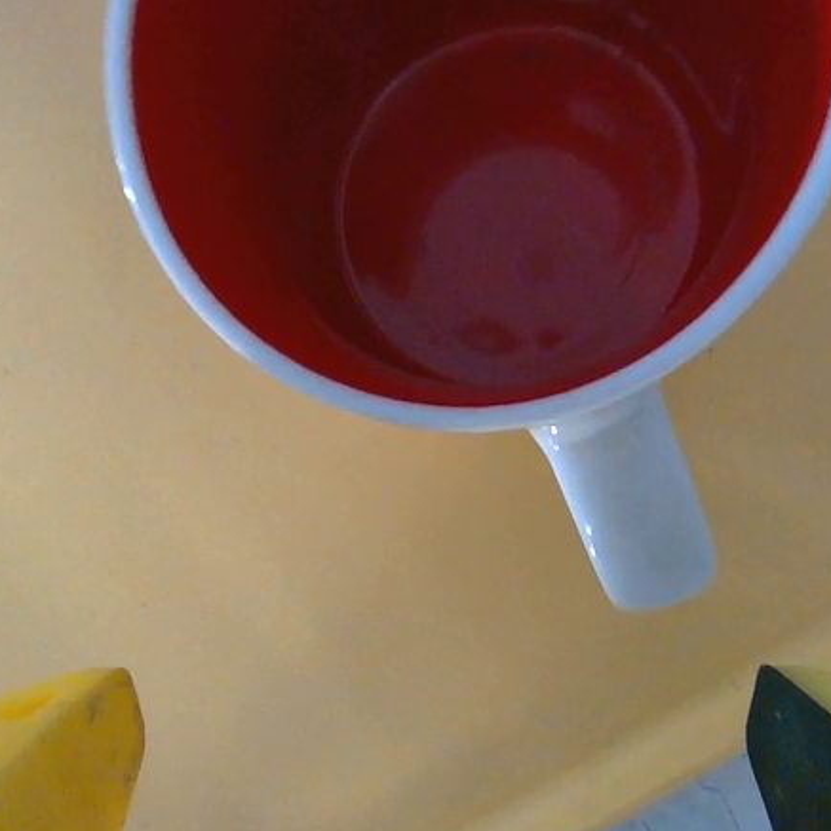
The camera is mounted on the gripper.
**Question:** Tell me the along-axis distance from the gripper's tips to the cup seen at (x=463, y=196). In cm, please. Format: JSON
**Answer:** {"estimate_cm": 9.1}

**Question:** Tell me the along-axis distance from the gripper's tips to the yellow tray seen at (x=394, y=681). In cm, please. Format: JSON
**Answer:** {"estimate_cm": 5.5}

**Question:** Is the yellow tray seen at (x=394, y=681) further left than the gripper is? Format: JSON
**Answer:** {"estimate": true}

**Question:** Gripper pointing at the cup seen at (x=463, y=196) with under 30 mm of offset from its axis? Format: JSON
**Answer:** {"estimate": false}

